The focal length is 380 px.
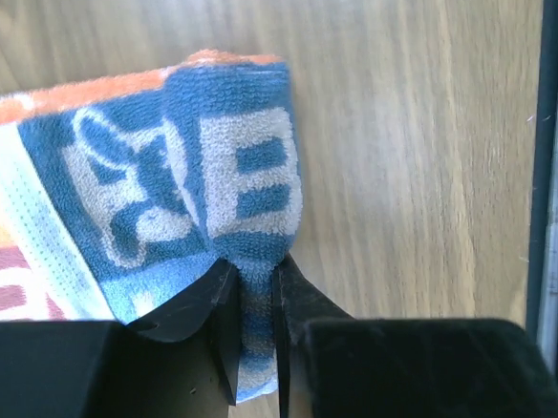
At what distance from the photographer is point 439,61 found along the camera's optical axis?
0.454ft

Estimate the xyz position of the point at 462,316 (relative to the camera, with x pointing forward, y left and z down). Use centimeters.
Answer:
(18.2, -9.0, 5.2)

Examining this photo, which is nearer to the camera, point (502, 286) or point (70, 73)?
point (70, 73)

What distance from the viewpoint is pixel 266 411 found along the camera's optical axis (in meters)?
0.191

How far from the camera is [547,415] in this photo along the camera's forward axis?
0.098ft

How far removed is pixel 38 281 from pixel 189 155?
94 mm

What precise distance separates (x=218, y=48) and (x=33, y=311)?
0.450ft

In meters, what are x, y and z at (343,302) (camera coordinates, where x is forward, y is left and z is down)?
(0.171, -0.029, 0.043)

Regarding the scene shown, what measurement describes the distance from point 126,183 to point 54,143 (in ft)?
0.095

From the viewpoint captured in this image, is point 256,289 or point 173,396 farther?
point 256,289

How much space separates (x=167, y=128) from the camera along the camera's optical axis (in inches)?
4.72

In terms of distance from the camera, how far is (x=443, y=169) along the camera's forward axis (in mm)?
152

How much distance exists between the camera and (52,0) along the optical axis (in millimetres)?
128

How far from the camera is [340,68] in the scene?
13.8 cm

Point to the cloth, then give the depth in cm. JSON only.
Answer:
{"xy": [237, 159], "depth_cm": 11.5}

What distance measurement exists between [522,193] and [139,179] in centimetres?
15.4

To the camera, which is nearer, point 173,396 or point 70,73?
point 173,396

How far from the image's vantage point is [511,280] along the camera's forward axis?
17.0 cm
